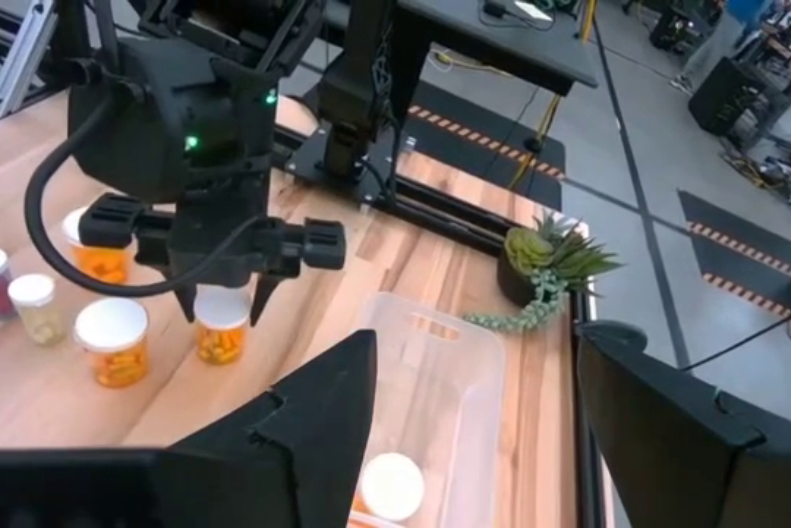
Would pushing the white cap at (112, 321) toward the gripper mean moving it rightward in the camera's view? -> Yes
From the camera's view, if the gripper moved a little rightward, would the space between it and the small medicine bottle at (30, 291) get larger or smaller? -> Larger
If the small medicine bottle at (30, 291) were pushed to the right in the image, would it end up nearer the photo's centre? -> Yes
Where would you grab the white cap at (112, 321), its left or right side, to pull it in toward the middle of the image? -> Right
